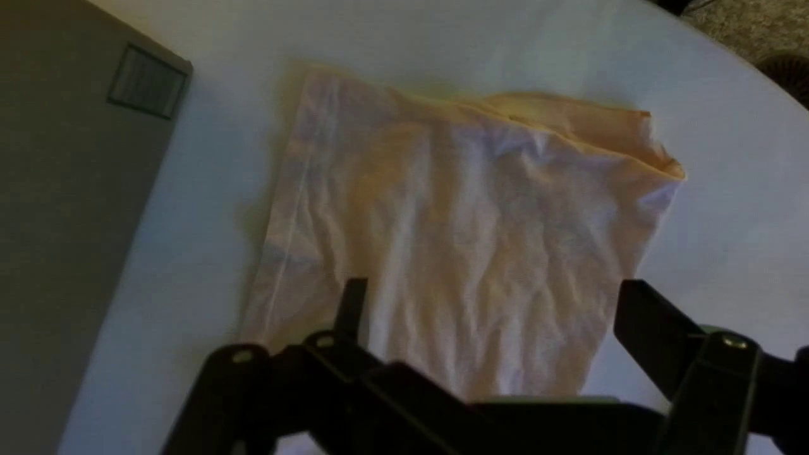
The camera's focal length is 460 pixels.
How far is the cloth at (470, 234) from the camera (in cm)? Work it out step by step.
Real size ≈ 28.9 cm
Opposite edges: (277, 187), (633, 275)
Size in pixels = √((633 − 277)² + (275 − 187)²) = 367 px
Depth = focal length × real size ÷ size in pixels = 460 × 28.9 ÷ 367 = 36.2 cm
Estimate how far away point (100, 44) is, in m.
0.256
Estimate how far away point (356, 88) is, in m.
0.358
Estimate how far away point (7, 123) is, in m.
0.217
